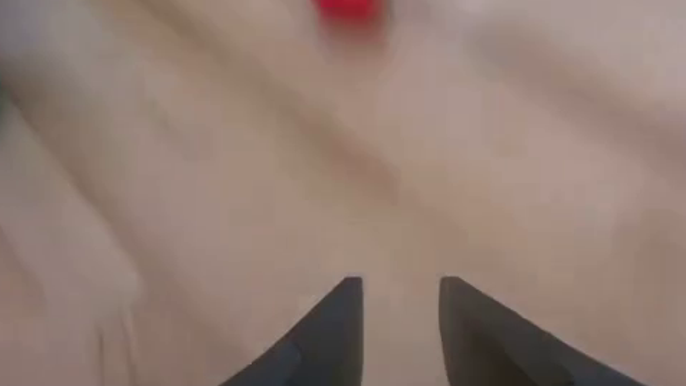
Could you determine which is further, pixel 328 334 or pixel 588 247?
pixel 588 247

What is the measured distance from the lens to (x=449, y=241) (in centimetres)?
24.5

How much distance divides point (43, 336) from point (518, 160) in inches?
10.82

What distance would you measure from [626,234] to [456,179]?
93 millimetres

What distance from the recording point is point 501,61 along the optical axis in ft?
0.994

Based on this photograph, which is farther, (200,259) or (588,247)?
(200,259)

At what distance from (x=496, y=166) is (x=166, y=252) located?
0.193 metres

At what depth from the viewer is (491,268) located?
235 millimetres

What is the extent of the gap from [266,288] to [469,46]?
206mm

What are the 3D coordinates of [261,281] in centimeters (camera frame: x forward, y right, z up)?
(24.7, -4.3, -4.7)

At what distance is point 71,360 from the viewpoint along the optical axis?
9.38 inches

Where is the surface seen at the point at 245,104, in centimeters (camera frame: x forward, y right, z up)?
(31.1, -6.4, 5.8)

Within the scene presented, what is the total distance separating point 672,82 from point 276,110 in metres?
0.246

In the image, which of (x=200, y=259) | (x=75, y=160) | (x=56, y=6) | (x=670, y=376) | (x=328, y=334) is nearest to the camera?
(x=328, y=334)

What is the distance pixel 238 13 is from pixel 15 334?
0.838ft

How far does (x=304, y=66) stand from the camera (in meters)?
0.321

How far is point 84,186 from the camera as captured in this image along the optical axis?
11.56 inches

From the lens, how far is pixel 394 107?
0.294m

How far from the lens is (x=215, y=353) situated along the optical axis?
0.755 ft

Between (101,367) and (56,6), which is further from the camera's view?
(56,6)

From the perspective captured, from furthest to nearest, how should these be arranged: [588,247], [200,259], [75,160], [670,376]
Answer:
[75,160]
[200,259]
[588,247]
[670,376]

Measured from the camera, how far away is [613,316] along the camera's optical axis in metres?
0.216

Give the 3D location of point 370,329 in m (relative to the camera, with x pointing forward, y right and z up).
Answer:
(0.226, 0.014, -0.067)
